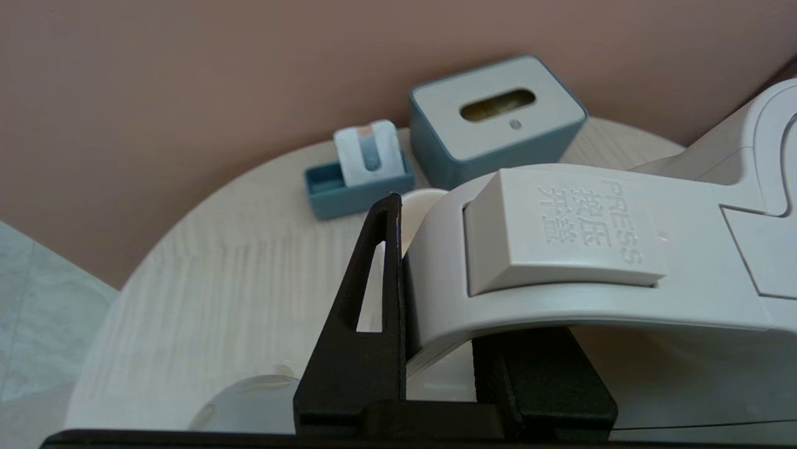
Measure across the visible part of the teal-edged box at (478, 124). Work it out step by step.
Real size ≈ 20.2 cm
Opposite edges: (411, 142), (576, 99)
Apparent size = √((576 − 411)² + (142 − 99)²) = 171 px
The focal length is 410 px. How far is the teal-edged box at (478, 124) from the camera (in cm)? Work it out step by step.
Depth = focal length × real size / apparent size = 410 × 20.2 / 171 = 48.4 cm
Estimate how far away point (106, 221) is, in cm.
59.7
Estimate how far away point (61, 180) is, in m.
0.510
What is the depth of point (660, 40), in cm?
56.0
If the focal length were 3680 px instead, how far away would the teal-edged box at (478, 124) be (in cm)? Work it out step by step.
Depth = focal length × real size / apparent size = 3680 × 20.2 / 171 = 434.7 cm
